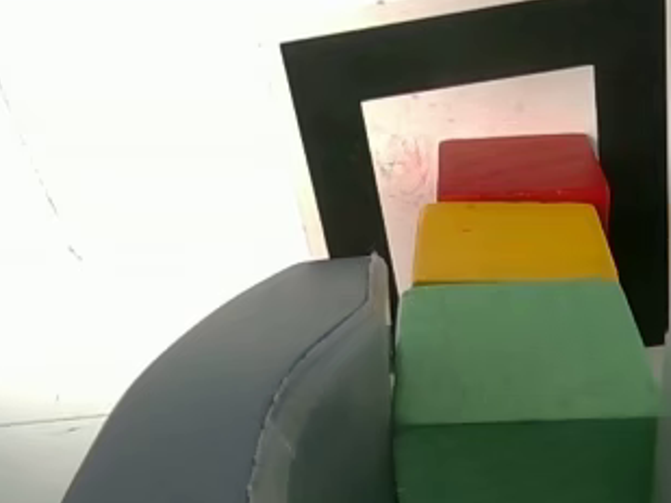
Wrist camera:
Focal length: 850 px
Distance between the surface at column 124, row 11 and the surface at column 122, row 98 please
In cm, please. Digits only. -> 2.3
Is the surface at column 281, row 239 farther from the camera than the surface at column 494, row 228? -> Yes
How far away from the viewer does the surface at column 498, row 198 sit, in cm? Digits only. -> 19.4
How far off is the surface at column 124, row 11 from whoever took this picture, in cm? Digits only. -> 23.0
